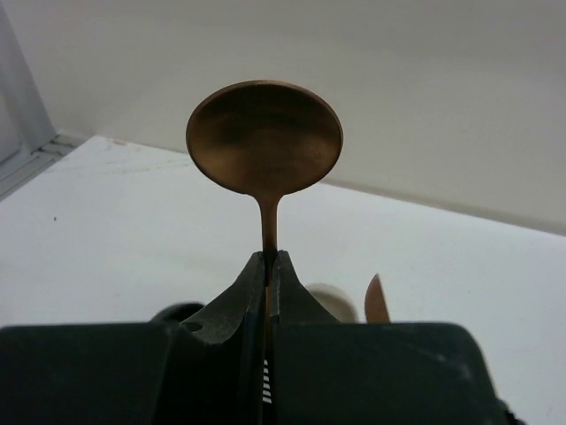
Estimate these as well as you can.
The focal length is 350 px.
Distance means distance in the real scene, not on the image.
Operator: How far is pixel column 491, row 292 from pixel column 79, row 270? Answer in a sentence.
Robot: Pixel column 79, row 270 lies at a distance from pixel column 491, row 292 of about 50.7 cm.
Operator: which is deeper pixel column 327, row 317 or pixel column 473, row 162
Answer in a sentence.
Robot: From the camera's viewpoint, the farther of pixel column 327, row 317 and pixel column 473, row 162 is pixel column 473, row 162.
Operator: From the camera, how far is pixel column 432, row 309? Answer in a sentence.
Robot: The camera sees pixel column 432, row 309 at a depth of 41.1 cm.
